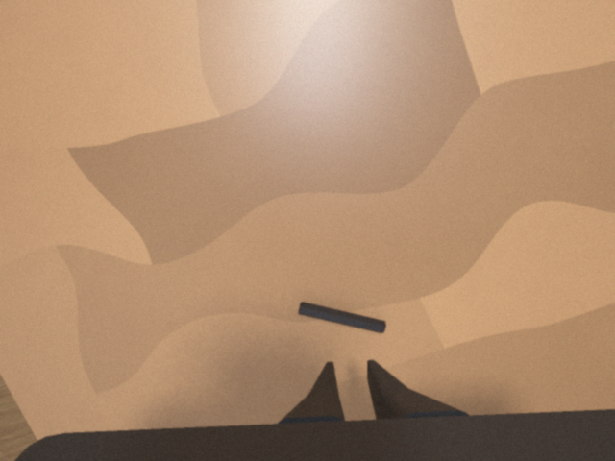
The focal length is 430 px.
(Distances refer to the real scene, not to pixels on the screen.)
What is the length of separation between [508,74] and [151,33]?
132mm

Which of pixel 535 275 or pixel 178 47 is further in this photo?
pixel 535 275

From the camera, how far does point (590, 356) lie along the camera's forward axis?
186 millimetres

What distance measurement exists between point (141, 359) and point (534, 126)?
184 mm

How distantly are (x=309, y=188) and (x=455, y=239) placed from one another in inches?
2.45

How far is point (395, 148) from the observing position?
0.166 metres

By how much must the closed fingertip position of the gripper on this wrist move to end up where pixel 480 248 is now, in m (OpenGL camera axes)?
(0.056, 0.040, -0.031)

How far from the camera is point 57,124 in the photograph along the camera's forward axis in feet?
0.532

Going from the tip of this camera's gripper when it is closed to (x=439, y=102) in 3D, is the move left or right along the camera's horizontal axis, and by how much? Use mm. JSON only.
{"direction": "right", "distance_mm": 35}

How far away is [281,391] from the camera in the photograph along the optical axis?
187 mm

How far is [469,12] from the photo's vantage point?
15.6 centimetres

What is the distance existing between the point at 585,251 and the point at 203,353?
0.537 ft

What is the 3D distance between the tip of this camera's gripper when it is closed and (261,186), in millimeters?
76

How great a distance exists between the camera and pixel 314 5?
15.5 cm

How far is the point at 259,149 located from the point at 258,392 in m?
0.104

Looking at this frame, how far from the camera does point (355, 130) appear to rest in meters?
0.164

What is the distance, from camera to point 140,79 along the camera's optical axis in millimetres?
159

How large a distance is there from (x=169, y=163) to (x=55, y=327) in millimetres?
85

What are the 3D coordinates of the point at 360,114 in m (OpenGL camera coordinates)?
(0.020, 0.044, -0.163)

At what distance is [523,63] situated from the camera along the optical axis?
0.526 feet

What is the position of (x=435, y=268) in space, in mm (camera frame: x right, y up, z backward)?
(52, -16, -176)

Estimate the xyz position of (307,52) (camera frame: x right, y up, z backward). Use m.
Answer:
(0.000, 0.065, -0.158)
